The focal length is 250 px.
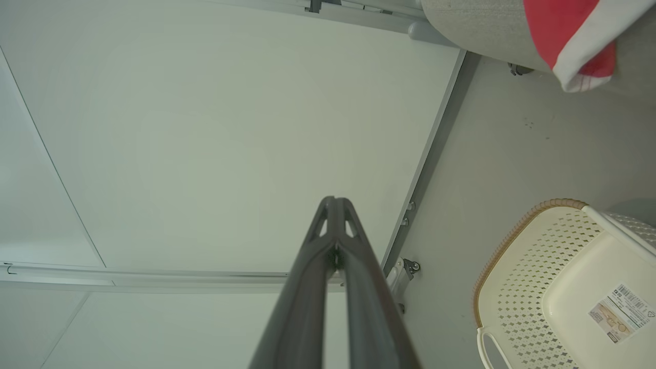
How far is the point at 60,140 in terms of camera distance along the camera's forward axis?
71.0cm

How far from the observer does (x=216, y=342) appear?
812 mm

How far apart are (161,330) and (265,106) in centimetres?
82.6

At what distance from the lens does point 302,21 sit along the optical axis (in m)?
0.612

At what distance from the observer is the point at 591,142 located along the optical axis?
0.416 meters

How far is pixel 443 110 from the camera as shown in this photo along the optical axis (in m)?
0.763

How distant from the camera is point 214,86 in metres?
0.676

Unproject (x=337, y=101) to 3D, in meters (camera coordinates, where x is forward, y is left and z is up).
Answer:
(0.724, -0.030, 0.234)

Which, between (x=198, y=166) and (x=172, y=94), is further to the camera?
(x=198, y=166)

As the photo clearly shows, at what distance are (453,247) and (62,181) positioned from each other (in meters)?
1.267

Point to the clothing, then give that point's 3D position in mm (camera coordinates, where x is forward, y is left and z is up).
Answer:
(574, 35), at (160, -166, 99)

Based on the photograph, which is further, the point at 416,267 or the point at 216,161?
the point at 416,267

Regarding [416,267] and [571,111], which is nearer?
[571,111]

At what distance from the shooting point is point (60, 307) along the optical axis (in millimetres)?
869

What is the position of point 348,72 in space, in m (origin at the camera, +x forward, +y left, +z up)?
(0.683, -0.058, 0.300)

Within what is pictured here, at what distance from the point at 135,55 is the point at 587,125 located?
989 millimetres

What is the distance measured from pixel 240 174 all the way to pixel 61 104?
0.514 m

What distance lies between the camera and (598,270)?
0.381 m
